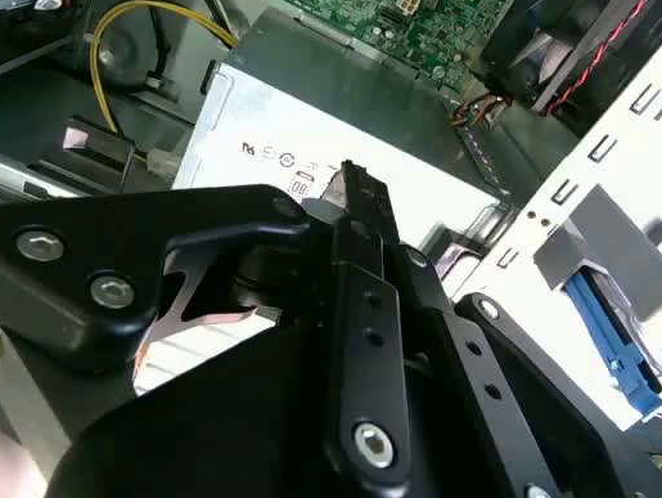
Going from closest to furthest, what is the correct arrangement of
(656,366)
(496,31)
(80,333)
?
(80,333) → (496,31) → (656,366)

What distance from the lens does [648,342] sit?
331 mm

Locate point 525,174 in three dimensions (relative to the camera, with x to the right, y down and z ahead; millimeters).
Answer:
(96, -37, 253)

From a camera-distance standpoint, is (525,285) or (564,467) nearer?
(564,467)

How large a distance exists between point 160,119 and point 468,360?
317 mm

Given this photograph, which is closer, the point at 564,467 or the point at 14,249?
the point at 14,249

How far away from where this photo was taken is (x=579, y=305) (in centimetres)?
37.4

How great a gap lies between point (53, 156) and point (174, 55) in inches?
5.97

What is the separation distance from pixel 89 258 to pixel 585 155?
0.187m

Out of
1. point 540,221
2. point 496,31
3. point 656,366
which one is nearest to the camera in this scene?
point 540,221

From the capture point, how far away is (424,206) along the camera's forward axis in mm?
229

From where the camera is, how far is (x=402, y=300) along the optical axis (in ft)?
0.366

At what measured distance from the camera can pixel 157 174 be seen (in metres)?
0.286

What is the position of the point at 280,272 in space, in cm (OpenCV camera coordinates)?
(-1.1, 0.5, 11.6)

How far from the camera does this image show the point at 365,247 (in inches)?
4.65

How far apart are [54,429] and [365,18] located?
305 millimetres

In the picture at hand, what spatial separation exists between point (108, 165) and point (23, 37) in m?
0.110

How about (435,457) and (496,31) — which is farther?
(496,31)

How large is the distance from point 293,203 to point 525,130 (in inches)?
7.73

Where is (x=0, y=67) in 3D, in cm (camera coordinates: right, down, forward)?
(-17.4, -9.5, 25.7)

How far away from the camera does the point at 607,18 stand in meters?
0.180

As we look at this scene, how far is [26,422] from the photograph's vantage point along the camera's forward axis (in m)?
0.073

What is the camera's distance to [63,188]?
219 mm
